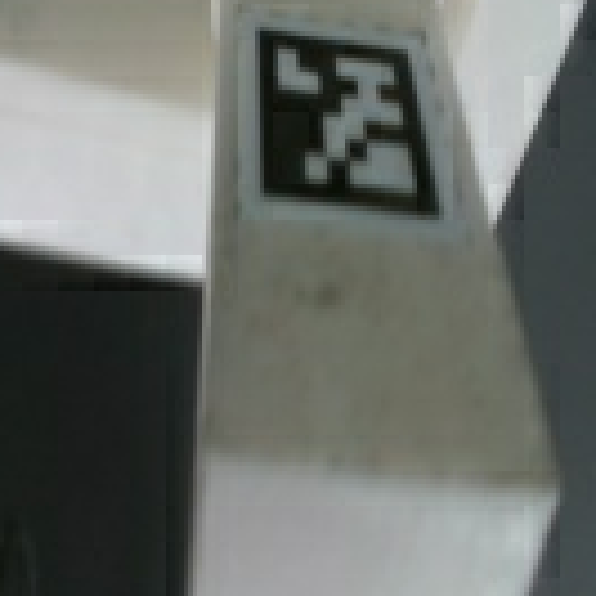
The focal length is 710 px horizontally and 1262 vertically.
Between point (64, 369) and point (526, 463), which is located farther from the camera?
point (64, 369)

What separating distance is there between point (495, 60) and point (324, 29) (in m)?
0.054

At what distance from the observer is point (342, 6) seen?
3.72 inches

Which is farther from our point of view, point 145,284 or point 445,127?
point 145,284

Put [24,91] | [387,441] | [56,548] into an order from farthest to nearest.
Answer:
[56,548] → [24,91] → [387,441]

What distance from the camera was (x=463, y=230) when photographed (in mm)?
77

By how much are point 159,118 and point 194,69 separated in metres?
0.011

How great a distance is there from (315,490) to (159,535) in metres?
0.202

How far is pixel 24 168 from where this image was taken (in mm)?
137

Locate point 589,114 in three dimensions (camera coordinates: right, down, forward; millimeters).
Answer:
(75, -27, 183)

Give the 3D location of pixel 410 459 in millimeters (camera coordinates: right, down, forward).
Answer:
(10, 8, 62)

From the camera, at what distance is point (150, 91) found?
0.137 meters

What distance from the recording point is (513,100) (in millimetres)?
138

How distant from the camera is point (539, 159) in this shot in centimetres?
18.8

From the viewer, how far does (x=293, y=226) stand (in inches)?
2.88

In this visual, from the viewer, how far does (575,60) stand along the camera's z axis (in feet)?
0.573

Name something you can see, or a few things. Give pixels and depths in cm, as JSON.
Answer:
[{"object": "leg", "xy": [347, 212], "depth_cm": 7.5}]
